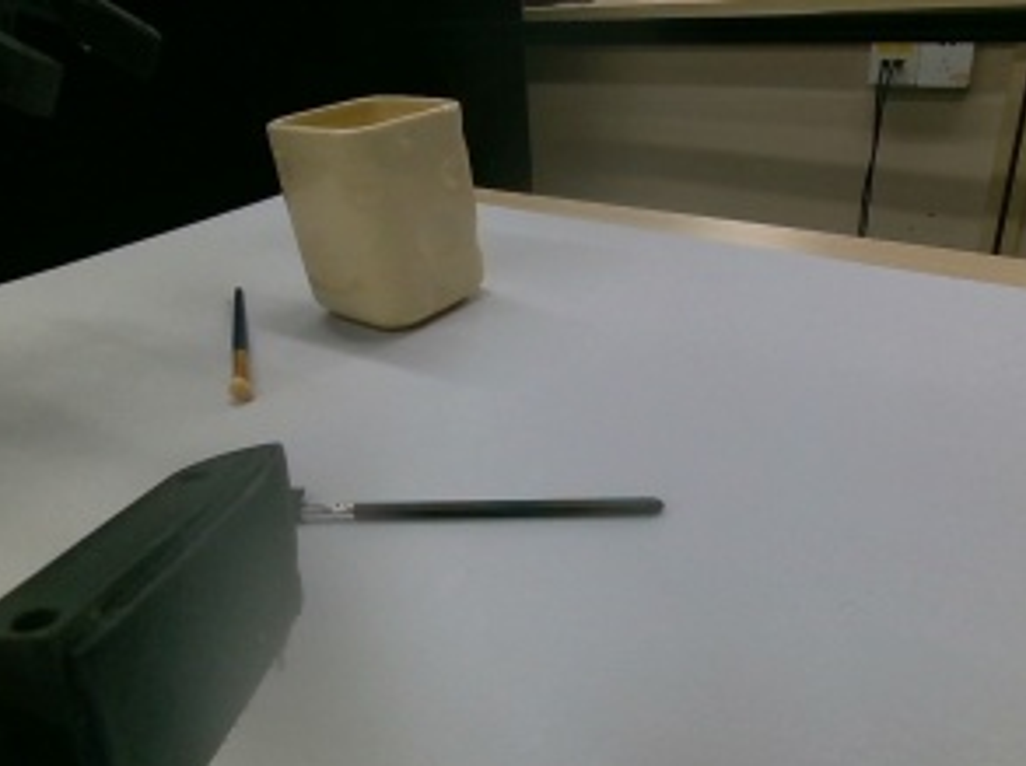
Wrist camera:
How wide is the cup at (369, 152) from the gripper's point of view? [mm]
99 mm

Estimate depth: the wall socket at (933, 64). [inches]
51.1 in

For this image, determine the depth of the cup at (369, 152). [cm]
36.9 cm

